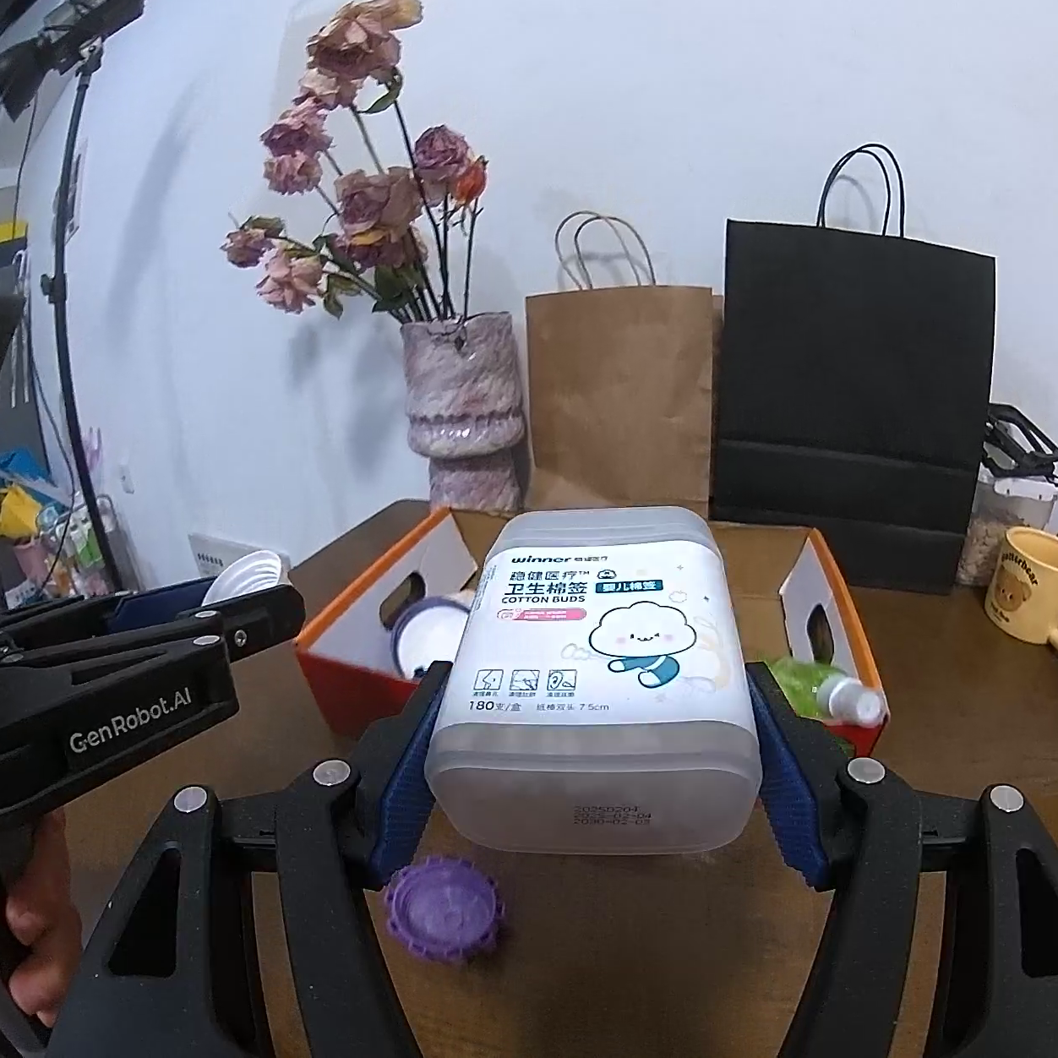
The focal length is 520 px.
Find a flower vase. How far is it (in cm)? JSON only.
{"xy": [463, 388], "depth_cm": 49.6}
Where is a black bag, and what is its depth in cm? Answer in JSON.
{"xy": [853, 384], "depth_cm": 39.6}
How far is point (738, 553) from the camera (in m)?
0.42
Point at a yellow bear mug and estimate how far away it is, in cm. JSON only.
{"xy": [1036, 586], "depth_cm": 32.7}
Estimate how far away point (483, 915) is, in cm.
17.3
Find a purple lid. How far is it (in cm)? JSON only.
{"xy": [444, 907], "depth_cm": 17.8}
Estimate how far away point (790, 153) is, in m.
0.40
